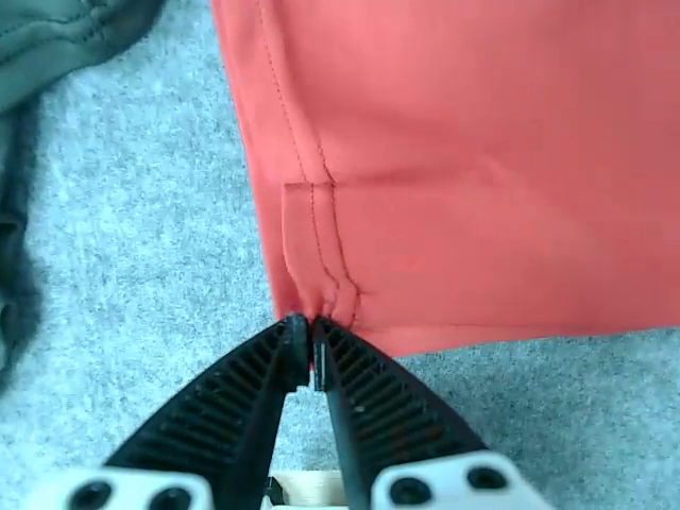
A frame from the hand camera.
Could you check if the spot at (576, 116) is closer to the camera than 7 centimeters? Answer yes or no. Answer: No
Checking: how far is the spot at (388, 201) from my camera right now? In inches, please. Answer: Approx. 6.5 inches
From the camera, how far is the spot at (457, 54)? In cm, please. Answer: Approx. 15.2 centimeters
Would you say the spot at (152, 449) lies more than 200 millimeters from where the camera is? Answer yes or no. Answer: No
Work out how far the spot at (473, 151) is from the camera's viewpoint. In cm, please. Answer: Approx. 16.1 centimeters
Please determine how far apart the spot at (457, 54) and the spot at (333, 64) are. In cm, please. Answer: Approx. 3.9 centimeters
